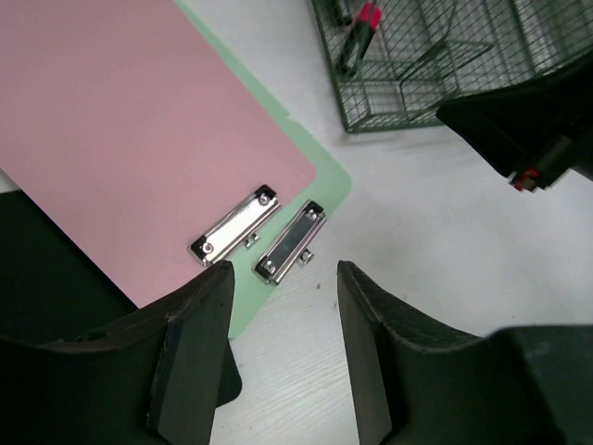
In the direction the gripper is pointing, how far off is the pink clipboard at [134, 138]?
Approximately 18.0cm
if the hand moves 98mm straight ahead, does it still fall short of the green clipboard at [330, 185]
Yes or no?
Yes
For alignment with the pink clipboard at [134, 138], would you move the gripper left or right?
Left
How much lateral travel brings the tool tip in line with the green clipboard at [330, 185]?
4.1cm to the right
